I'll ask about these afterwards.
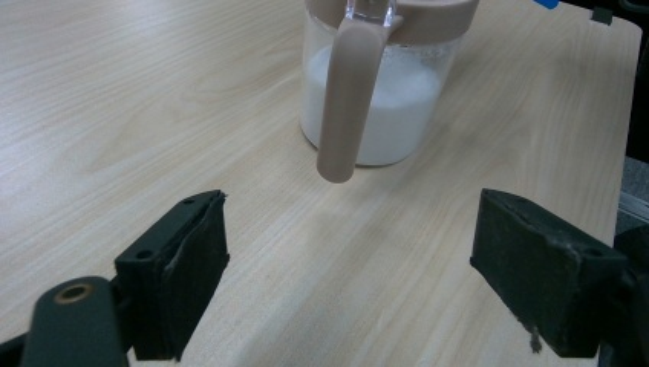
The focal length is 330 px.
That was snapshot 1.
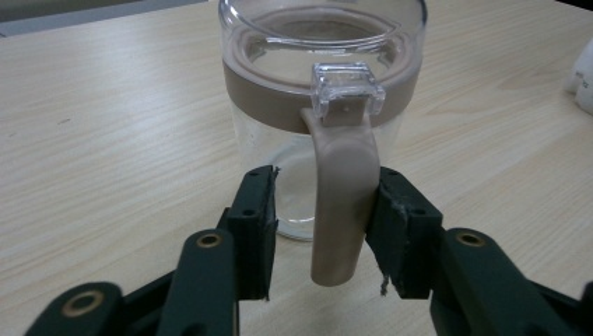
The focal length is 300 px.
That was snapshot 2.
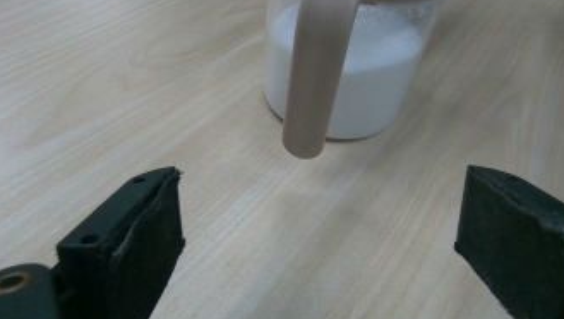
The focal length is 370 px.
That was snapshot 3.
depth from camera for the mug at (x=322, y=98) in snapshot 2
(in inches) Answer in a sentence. The mug at (x=322, y=98) in snapshot 2 sits 3.2 inches from the camera.
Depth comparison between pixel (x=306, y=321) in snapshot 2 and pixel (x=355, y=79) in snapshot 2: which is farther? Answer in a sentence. Between pixel (x=306, y=321) in snapshot 2 and pixel (x=355, y=79) in snapshot 2, the object deeper in the scene is pixel (x=306, y=321) in snapshot 2.
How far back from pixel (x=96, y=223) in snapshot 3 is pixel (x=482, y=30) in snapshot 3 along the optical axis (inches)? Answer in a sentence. Relative to the camera, pixel (x=482, y=30) in snapshot 3 is deeper than pixel (x=96, y=223) in snapshot 3 by 8.5 inches.
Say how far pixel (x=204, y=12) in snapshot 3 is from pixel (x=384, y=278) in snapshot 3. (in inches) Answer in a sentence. A string stretched from pixel (x=204, y=12) in snapshot 3 to pixel (x=384, y=278) in snapshot 3 would measure 8.6 inches.
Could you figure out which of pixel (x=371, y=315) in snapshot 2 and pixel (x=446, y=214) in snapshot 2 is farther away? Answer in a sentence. Seen from the camera, of pixel (x=371, y=315) in snapshot 2 and pixel (x=446, y=214) in snapshot 2 the further one is pixel (x=446, y=214) in snapshot 2.
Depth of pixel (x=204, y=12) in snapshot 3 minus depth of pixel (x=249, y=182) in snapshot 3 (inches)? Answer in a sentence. Relative to pixel (x=249, y=182) in snapshot 3, pixel (x=204, y=12) in snapshot 3 is further back by 3.8 inches.
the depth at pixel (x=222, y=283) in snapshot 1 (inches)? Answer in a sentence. The photo places pixel (x=222, y=283) in snapshot 1 at a depth of 5.5 inches.
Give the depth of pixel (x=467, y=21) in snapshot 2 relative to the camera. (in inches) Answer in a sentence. The scene depth at pixel (x=467, y=21) in snapshot 2 is 14.7 inches.
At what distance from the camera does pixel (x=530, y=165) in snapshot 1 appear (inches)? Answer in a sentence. Pixel (x=530, y=165) in snapshot 1 sits 8.2 inches from the camera.
